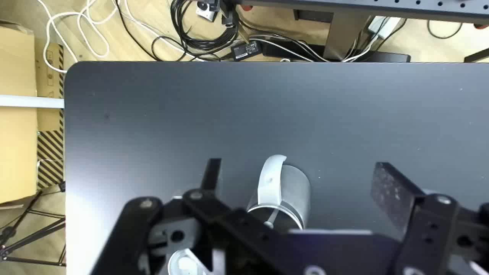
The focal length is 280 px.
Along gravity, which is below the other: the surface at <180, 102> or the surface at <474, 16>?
The surface at <180, 102>.
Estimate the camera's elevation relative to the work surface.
21.2 inches.
